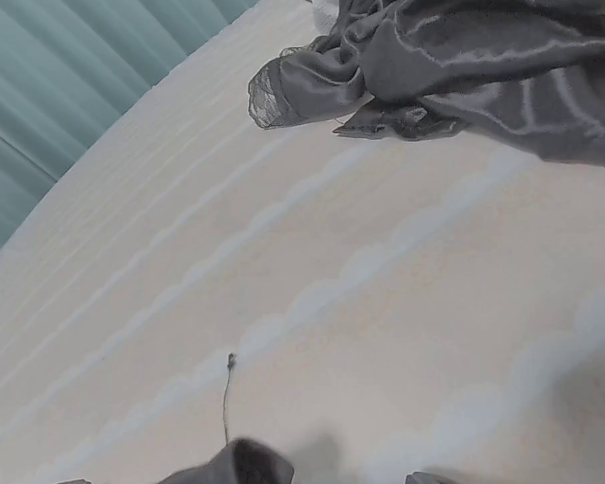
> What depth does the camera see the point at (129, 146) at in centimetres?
60.3 cm
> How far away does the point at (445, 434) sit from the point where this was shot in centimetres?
9.7 cm
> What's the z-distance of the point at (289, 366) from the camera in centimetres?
14.1 cm
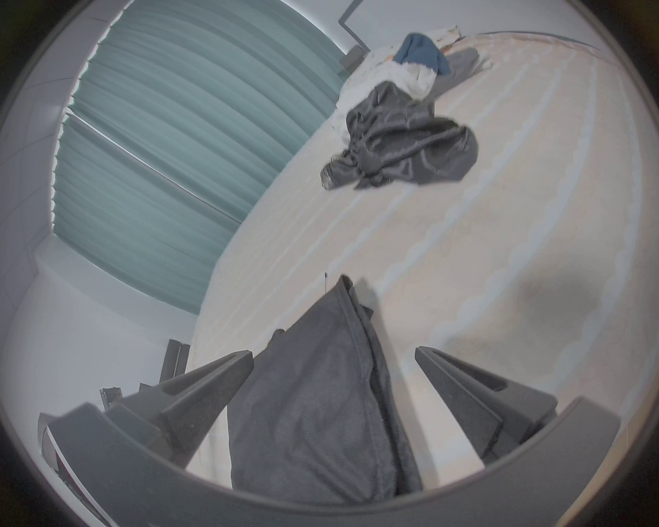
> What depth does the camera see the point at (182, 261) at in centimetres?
163.4 cm
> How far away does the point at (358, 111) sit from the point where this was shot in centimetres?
26.0 cm
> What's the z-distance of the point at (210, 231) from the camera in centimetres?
156.2 cm
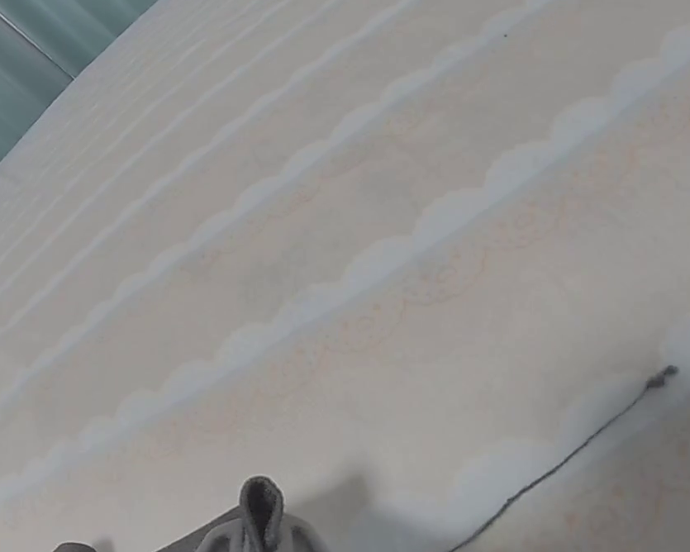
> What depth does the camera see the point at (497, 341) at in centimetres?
11.1 cm
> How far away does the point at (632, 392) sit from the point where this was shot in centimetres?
8.9 cm
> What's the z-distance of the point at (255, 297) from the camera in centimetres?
16.2 cm
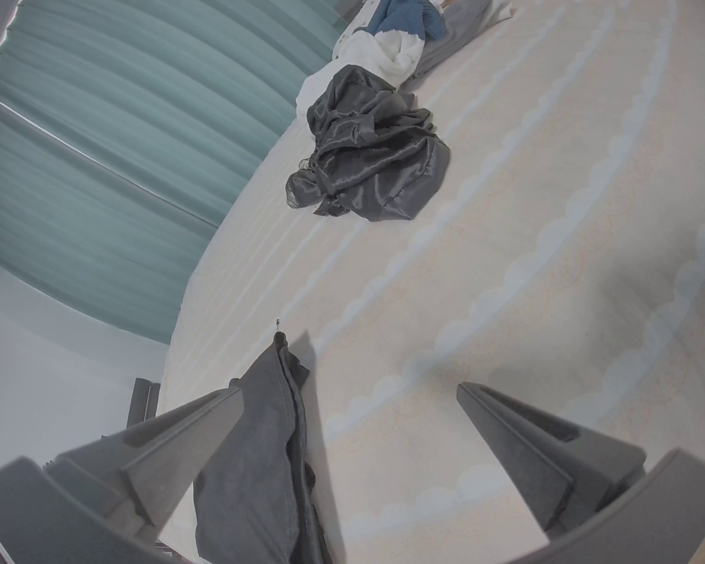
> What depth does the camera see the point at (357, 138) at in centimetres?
21.2 cm
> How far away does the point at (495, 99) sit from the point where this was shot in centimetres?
17.6 cm
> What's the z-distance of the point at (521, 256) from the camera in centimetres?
12.4 cm
